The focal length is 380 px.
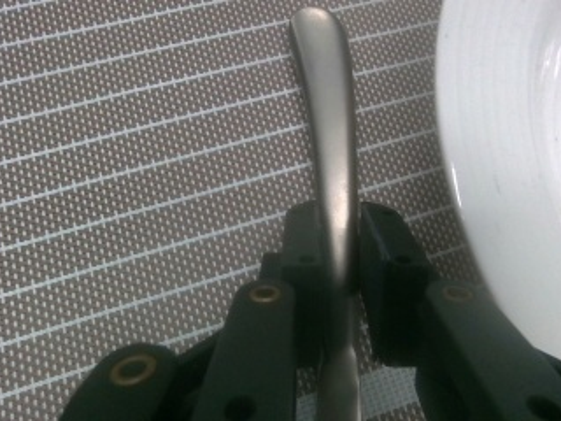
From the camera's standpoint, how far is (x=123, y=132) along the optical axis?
117mm

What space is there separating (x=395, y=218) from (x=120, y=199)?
0.255 feet

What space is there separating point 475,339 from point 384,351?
25mm

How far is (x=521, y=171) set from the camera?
0.294ft

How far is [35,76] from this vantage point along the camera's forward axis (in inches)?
4.72

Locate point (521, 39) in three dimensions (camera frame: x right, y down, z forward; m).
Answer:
(0.064, -0.045, 0.097)

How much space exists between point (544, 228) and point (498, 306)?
0.024 m

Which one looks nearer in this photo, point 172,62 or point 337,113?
point 337,113

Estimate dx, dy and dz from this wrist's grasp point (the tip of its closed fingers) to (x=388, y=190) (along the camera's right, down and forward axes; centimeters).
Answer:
(1.6, -1.4, 0.2)

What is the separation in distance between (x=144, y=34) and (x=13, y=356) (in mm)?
100

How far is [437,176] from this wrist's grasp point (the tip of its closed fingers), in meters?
0.038

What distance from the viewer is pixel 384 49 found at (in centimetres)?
12.5

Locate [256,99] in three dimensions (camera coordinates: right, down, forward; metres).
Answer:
(-0.007, -0.035, 0.120)

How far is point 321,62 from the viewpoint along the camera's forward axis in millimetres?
101

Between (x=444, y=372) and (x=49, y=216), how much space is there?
10.8cm

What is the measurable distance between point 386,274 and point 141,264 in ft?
0.229

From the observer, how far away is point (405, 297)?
0.074m

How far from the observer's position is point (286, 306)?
6.7 centimetres

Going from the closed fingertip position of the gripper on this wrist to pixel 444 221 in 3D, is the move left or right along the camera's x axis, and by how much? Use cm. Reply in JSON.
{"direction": "right", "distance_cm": 3.4}

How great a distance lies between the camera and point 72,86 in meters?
0.120

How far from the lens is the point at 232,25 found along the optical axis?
0.409 ft

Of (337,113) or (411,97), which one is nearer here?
(337,113)

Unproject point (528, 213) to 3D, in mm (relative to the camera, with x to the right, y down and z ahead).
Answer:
(59, 1, 87)

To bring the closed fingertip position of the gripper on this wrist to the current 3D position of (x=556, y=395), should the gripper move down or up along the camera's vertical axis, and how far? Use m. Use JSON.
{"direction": "down", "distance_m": 0.016}
